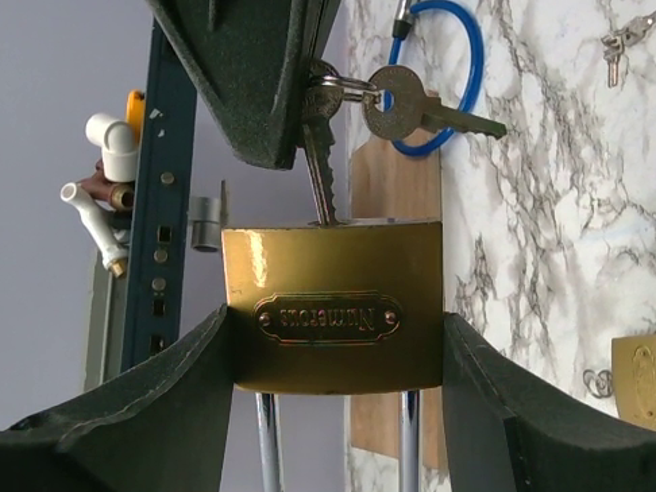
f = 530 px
Query: what depth is pixel <85, 50> at
[inches] No need to be exact. Number only.
Result: 30
Query: Looking at this photo, is pixel <3, 108> or pixel <142, 320> farther from where the picture was taken?
Result: pixel <3, 108>
Query: So how far away from us is pixel <554, 81> in this picture (inches)? No need to be exact. Number only.
Result: 18
